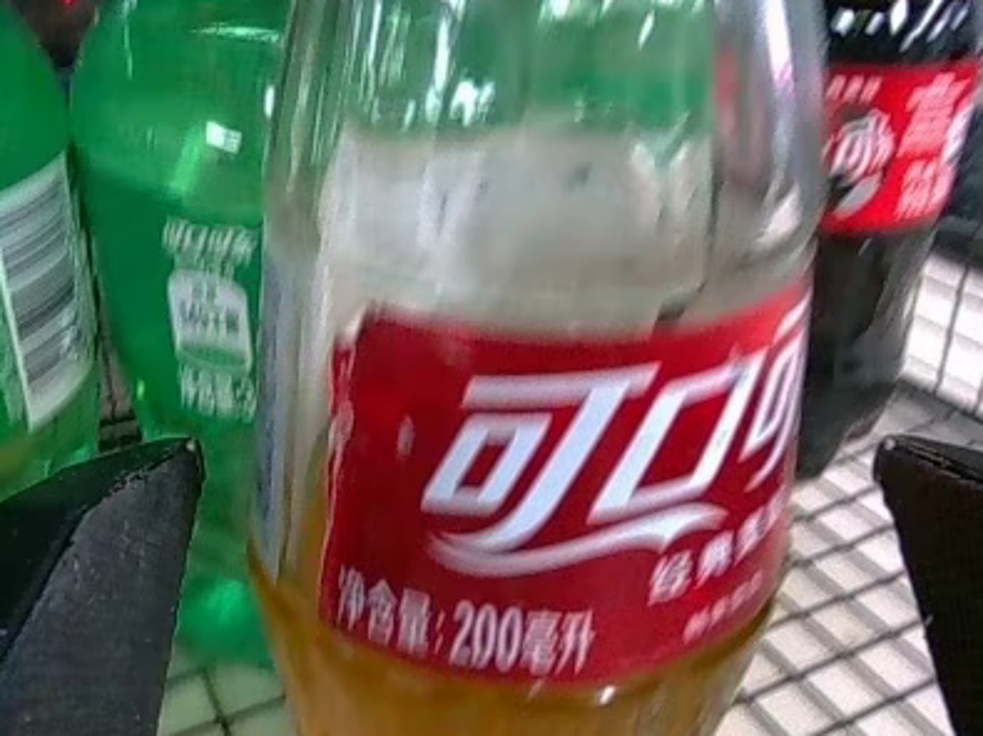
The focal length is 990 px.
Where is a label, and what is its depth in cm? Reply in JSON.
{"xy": [563, 510], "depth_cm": 8.1}
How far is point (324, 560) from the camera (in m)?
0.088
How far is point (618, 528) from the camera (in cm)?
8.2
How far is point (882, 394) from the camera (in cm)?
23.1
